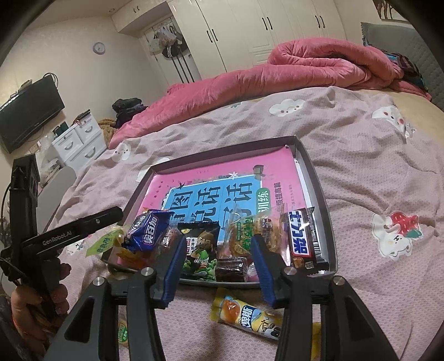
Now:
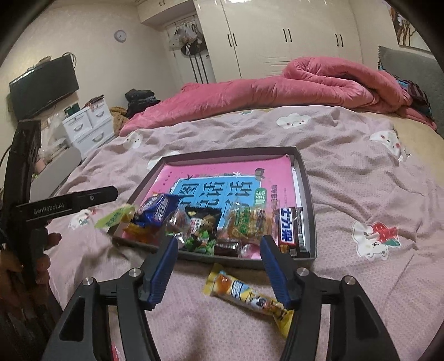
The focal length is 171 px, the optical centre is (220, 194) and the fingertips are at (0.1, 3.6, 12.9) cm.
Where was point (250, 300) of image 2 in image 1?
[263, 330]
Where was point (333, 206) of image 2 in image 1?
[348, 200]
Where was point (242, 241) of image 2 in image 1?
[247, 259]
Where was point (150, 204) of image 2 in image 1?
[138, 225]
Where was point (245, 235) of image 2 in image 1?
[250, 251]
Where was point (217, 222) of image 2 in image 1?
[216, 237]
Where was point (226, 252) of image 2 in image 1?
[229, 275]
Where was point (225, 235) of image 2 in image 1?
[227, 251]
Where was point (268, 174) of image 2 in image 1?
[268, 170]
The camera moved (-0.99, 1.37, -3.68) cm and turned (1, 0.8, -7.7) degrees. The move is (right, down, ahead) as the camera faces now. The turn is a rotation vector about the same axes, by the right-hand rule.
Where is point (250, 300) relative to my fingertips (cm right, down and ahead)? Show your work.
In image 1: (263, 330)
Lens distortion: too large to triangulate
Depth ≈ 13.5 cm
Right of the camera ≈ 2.8 cm
Down from the camera ≈ 9.9 cm
Offset = (right, down, depth) − fingertips = (2.8, 9.9, 13.5) − (0.1, 3.6, 12.9) = (2.7, 6.3, 0.6) cm
Would the fingertips close on that exact spot? no
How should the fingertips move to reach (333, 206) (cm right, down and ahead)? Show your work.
In image 1: (348, 200)
Lens distortion: too large to triangulate
Depth ≈ 20.6 cm
Right of the camera ≈ 16.4 cm
Down from the camera ≈ 1.8 cm
Offset = (right, down, depth) − fingertips = (16.4, 1.8, 20.6) − (0.1, 3.6, 12.9) = (16.3, -1.8, 7.7) cm
Would the fingertips close on that exact spot? no
